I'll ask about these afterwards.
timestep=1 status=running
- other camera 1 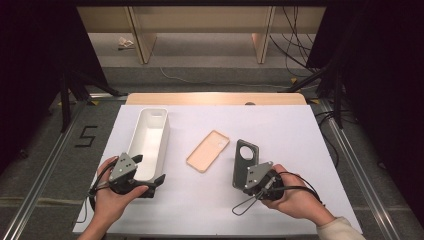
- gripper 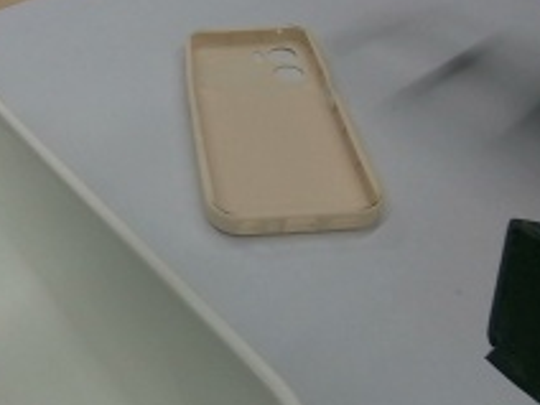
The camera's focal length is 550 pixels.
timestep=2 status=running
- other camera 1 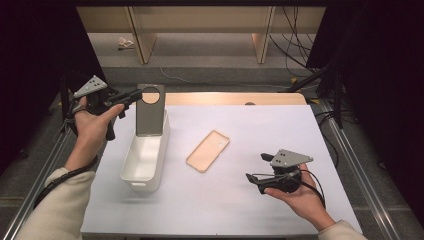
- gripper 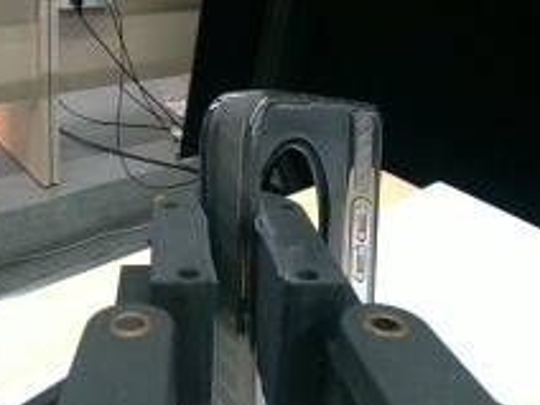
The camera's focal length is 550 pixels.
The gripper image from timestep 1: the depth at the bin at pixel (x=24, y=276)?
around 21.5 centimeters
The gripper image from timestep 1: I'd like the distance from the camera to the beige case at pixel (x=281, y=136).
around 29.9 centimeters
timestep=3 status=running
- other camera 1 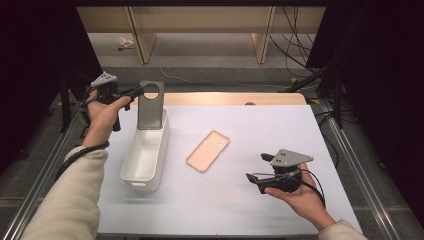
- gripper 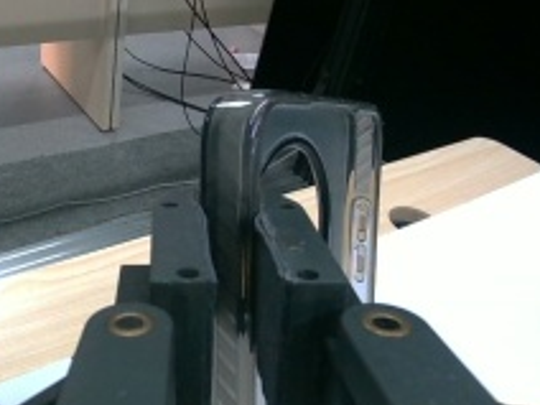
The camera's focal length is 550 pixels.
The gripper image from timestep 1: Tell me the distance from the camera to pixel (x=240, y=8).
around 40.4 centimeters
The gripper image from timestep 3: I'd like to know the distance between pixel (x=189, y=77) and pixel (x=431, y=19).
around 101.4 centimeters
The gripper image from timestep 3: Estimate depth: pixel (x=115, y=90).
around 168.8 centimeters
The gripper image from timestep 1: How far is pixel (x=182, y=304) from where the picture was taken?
around 11.3 centimeters
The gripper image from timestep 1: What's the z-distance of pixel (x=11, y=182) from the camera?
around 17.4 centimeters
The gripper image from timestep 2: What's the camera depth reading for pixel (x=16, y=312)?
around 43.7 centimeters
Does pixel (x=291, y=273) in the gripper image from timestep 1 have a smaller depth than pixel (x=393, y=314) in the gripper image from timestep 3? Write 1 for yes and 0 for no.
0
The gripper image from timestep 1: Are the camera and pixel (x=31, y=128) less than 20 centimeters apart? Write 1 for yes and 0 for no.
0
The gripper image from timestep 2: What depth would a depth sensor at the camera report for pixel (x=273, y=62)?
around 151.7 centimeters
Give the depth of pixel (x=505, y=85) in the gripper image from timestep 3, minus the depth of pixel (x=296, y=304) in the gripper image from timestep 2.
117.9 centimeters
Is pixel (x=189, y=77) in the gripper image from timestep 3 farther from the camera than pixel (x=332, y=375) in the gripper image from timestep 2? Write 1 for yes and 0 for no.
1
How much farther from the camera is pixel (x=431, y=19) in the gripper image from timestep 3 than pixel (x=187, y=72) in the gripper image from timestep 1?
103.2 centimeters
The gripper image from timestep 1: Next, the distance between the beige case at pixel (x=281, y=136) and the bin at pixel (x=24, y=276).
around 15.1 centimeters
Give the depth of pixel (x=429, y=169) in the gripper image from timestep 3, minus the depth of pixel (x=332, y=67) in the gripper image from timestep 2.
-82.4 centimeters
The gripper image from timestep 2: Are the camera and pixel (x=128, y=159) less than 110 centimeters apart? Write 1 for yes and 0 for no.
0
